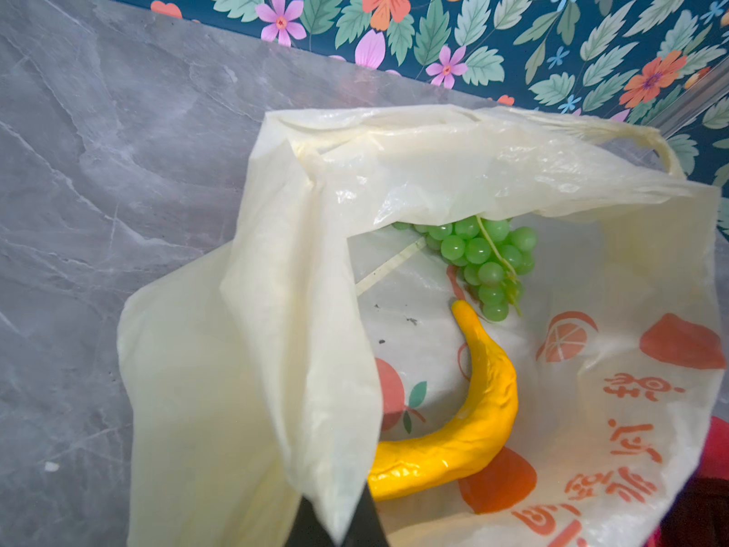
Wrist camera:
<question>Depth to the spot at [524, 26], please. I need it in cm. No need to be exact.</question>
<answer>44</answer>
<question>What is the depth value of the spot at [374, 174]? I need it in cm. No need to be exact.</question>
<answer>16</answer>
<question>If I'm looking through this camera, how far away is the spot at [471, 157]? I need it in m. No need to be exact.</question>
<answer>0.18</answer>
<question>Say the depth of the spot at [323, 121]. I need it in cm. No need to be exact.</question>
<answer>14</answer>
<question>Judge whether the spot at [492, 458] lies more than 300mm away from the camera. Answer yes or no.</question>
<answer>no</answer>
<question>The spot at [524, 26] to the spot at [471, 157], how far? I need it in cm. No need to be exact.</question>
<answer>40</answer>
